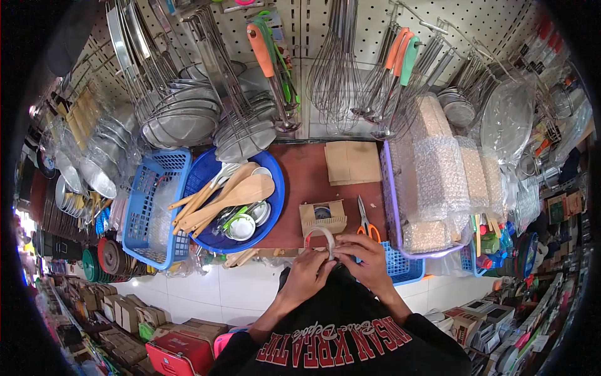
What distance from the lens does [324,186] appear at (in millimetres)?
690

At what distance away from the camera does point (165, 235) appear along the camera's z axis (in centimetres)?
57.2

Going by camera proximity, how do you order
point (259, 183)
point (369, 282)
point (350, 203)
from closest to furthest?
1. point (369, 282)
2. point (259, 183)
3. point (350, 203)

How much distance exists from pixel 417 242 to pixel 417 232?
30 millimetres

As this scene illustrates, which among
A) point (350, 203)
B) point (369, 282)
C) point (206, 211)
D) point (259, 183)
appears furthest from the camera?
point (350, 203)

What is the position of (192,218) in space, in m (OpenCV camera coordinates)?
(-0.329, 0.082, 0.472)

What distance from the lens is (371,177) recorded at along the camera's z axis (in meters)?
0.683

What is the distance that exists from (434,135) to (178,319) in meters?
2.051

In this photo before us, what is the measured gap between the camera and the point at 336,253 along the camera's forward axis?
33.8 cm

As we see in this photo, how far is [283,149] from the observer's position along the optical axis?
0.733 m

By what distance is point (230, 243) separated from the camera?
22.58 inches

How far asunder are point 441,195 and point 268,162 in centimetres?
48.2

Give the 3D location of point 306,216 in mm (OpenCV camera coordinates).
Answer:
(-5, 79, 566)

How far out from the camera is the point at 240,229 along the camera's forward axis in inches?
22.19

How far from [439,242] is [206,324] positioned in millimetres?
1630

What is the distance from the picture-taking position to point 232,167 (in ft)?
1.848

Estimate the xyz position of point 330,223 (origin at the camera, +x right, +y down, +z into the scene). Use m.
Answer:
(0.065, 0.098, 0.551)

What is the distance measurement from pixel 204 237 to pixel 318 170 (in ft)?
1.538

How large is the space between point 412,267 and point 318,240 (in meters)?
0.819

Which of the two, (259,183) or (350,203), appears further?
(350,203)

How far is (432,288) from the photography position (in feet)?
3.979

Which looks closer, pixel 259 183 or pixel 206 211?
pixel 206 211
